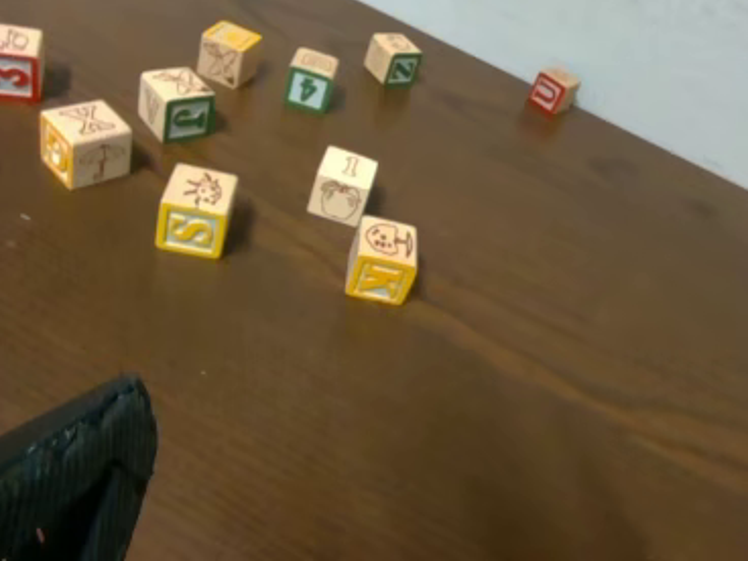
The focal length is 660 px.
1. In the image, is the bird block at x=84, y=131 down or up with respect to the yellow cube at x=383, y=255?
up
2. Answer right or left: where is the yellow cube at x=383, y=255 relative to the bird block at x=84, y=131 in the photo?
right
